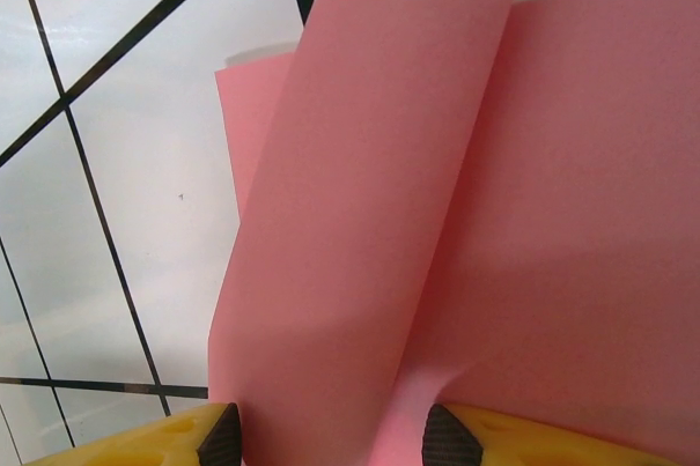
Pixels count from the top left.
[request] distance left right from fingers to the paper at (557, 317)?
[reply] From here, 3.4 centimeters to the right.
